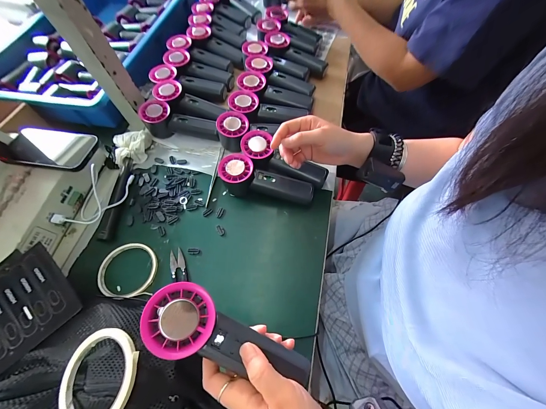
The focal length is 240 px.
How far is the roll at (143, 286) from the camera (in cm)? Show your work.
Edges: (98, 270), (157, 270)
Actual size ~ 9.1 cm
Size in pixels = 157 - 98 = 59 px
Distance = focal length * actual size / size in pixels = 240 * 9.1 / 59 = 37.0 cm
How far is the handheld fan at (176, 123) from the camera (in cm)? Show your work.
Edges: (138, 109), (217, 140)
Actual size ~ 17.0 cm
Size in pixels = sqrt((217 - 138)**2 + (140 - 109)**2) = 85 px
Distance = focal length * actual size / size in pixels = 240 * 17.0 / 85 = 48.0 cm
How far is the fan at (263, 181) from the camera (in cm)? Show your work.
Edges: (219, 163), (310, 203)
Actual size ~ 17.1 cm
Size in pixels = sqrt((310 - 219)**2 + (203 - 163)**2) = 99 px
Distance = focal length * actual size / size in pixels = 240 * 17.1 / 99 = 41.5 cm
